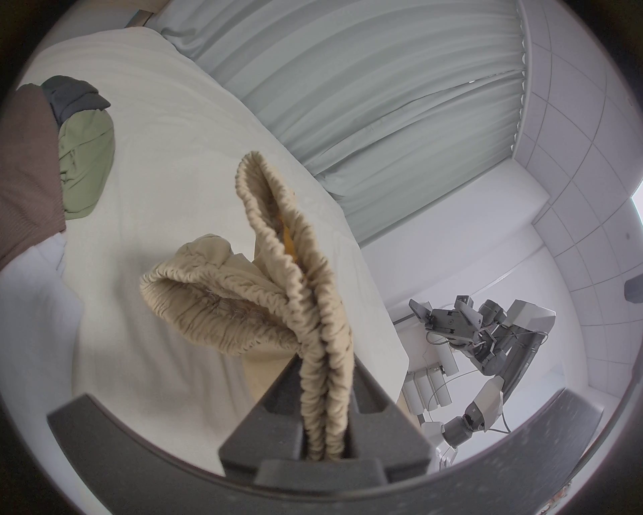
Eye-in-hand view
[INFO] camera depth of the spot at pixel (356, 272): 0.87 meters
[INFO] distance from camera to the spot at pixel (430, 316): 0.32 meters
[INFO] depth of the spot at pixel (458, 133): 1.11 meters
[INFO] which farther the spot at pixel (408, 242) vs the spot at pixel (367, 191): the spot at pixel (408, 242)
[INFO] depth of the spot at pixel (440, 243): 1.89 meters
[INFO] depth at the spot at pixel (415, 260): 2.01 meters
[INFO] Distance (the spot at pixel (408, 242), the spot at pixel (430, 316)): 1.98 meters
